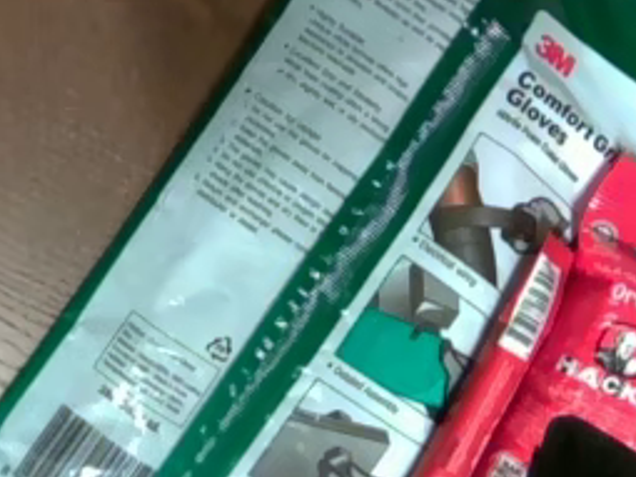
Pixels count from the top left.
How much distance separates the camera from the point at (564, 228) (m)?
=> 0.277 m.
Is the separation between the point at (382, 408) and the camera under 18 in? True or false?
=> True.
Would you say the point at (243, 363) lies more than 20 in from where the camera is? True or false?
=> False.
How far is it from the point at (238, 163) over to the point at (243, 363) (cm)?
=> That's roughly 6.4 cm.
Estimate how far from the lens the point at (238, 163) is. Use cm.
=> The point at (238, 163) sits about 25.6 cm away.
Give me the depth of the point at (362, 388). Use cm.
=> About 26.9 cm from the camera.
